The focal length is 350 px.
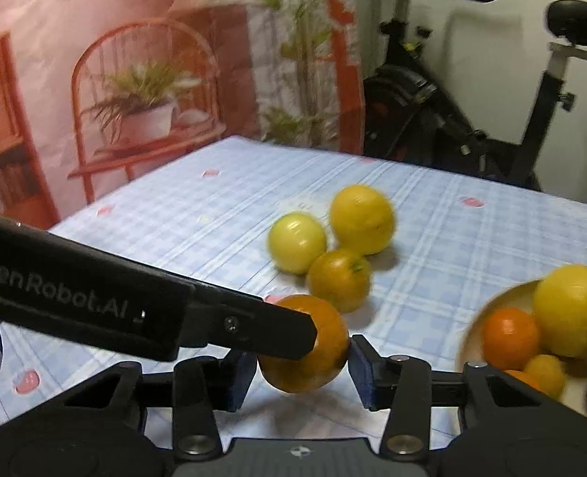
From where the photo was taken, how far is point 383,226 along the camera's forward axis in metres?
0.262

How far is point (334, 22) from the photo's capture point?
99.4cm

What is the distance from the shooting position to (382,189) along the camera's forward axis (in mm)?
403

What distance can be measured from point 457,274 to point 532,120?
2.609 ft

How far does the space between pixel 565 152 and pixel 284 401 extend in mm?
1238

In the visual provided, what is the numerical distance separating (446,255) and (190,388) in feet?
0.839

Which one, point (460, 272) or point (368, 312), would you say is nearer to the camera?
point (368, 312)

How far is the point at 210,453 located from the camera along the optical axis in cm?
5.3

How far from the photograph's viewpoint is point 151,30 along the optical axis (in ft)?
2.469

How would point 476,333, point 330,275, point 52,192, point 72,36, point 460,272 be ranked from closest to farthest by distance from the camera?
point 476,333 < point 330,275 < point 460,272 < point 72,36 < point 52,192

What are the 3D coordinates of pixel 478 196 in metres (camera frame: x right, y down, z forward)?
(0.215, -0.051, 0.371)

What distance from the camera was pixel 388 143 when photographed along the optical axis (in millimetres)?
1239

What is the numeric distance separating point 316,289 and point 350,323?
33 mm

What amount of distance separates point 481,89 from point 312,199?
1122mm

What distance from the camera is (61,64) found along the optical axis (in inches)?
26.23

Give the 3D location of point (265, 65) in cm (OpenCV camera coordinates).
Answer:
(-8.3, -51.5, 96.5)

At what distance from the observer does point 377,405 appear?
0.304 feet

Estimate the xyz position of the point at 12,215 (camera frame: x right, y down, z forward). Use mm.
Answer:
(-761, -73, 735)

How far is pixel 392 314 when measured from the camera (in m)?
0.229

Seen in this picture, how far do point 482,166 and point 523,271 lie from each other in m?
0.780

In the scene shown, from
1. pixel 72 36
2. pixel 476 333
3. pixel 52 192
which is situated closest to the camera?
pixel 476 333

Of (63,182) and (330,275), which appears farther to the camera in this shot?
(63,182)

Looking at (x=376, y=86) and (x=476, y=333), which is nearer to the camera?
(x=476, y=333)
